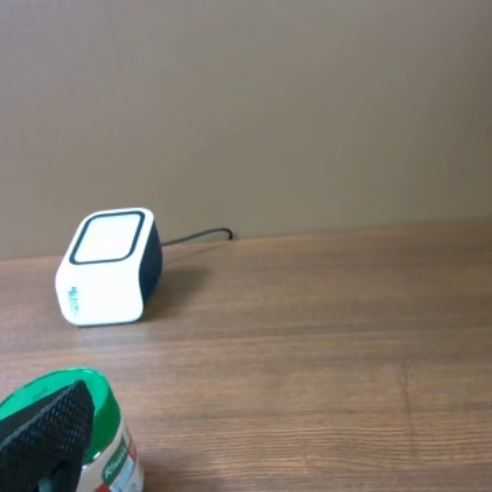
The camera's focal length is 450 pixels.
Leaving out the nearer of the boxy white scanner and the jar to the camera, is the jar the one left? -> no
If the image is covered over from the top downward, is the boxy white scanner hidden before the jar? -> yes
Would a person facing the camera need to reach to their left to get the boxy white scanner? -> no
Suppose a haze effect is added that grows stronger toward the bottom of the picture; which of the boxy white scanner or the jar looks hazier? -> the jar
If the camera fired its flash, would the boxy white scanner catch more of that light than the jar? -> no
